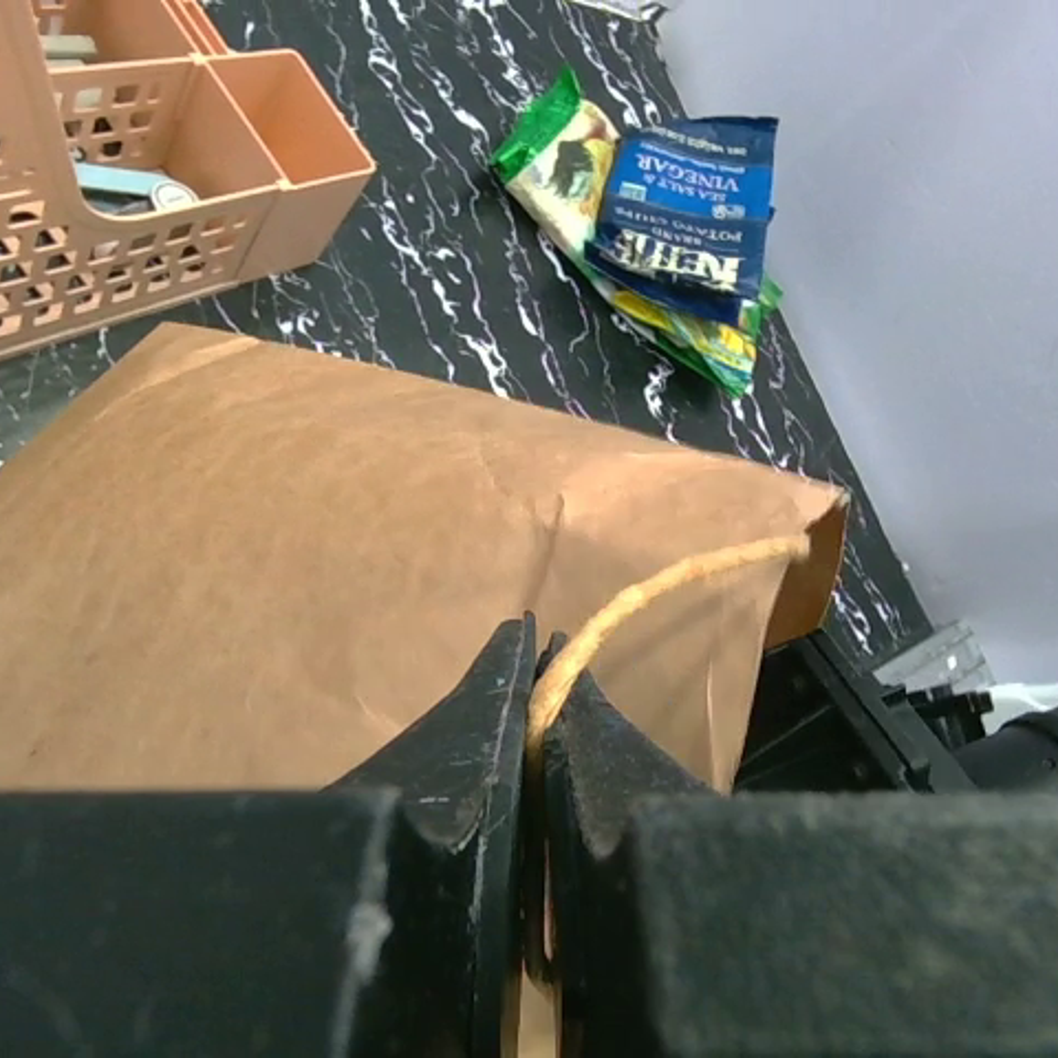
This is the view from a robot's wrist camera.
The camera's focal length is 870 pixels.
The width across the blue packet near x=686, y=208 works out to 13.8 cm.
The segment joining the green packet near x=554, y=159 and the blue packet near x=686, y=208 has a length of 12.3 cm.
